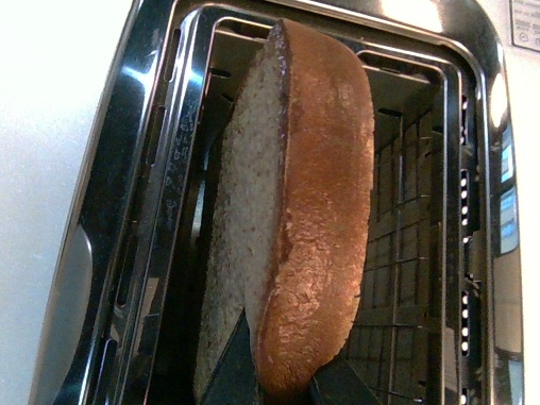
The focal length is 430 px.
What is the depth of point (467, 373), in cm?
13.7
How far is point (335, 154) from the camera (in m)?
0.075
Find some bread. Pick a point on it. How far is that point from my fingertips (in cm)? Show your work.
Where the fingertips would meet: at (272, 316), depth ≈ 10.0 cm
Bread: at (297, 157), depth ≈ 7.3 cm
Ahead = object depth − fingertip depth = 7.3 − 10.0 = -2.7 cm
Right of the fingertips ≈ 0.2 cm
Down from the fingertips ≈ -3.3 cm
Distance = √(ahead² + right² + down²) = √((-2.7)² + 0.2² + (-3.3)²) = 4.3 cm
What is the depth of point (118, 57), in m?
0.145
